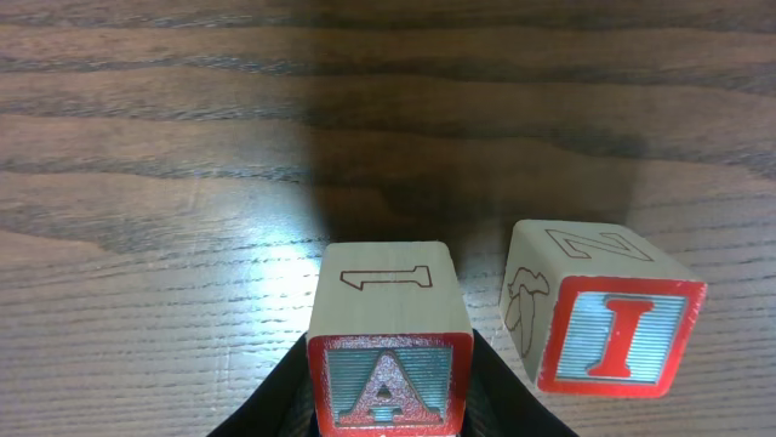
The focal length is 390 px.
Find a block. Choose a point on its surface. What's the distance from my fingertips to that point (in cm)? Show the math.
Where the fingertips would meet: at (383, 361), depth ≈ 9.5 cm
Block: at (602, 299), depth ≈ 7.8 cm
Forward = object depth - fingertip depth = 7.8 - 9.5 = -1.7 cm
Right of the fingertips ≈ 4.4 cm
Down from the fingertips ≈ -1.8 cm
Distance = √(forward² + right² + down²) = √((-1.7)² + 4.4² + (-1.8)²) = 5.0 cm
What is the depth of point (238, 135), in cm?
9.8
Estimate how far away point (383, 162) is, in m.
0.100
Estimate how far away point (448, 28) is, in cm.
8.9
